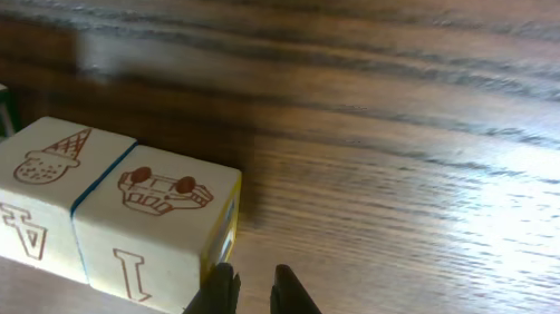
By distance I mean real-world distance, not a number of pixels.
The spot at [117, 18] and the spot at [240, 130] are 3.9 cm apart.
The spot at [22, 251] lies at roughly 8.8 cm from the camera.
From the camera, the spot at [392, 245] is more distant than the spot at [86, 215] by 2.4 cm.
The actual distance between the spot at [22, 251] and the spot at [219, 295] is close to 5.6 cm.
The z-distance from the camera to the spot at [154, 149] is 9.6 cm.
